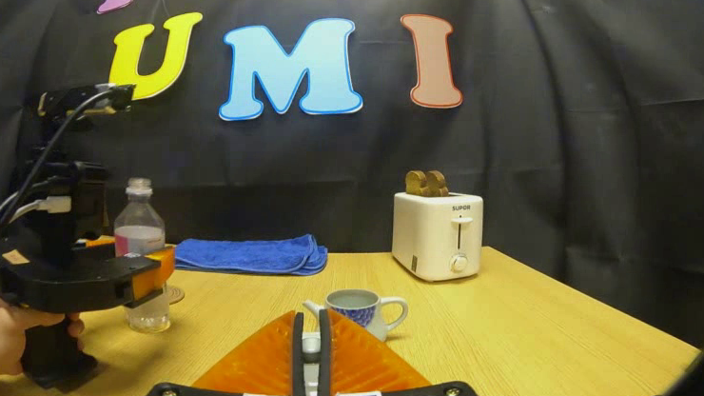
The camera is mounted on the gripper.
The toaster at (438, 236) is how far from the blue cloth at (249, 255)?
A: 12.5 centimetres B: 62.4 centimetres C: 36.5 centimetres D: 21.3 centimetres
C

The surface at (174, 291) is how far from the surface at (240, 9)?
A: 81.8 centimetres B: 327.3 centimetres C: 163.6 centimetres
A

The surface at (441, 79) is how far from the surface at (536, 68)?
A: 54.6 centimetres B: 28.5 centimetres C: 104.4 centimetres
B

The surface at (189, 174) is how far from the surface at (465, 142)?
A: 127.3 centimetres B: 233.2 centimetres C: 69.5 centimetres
C

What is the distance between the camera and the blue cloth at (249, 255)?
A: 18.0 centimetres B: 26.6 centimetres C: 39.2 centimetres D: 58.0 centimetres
D

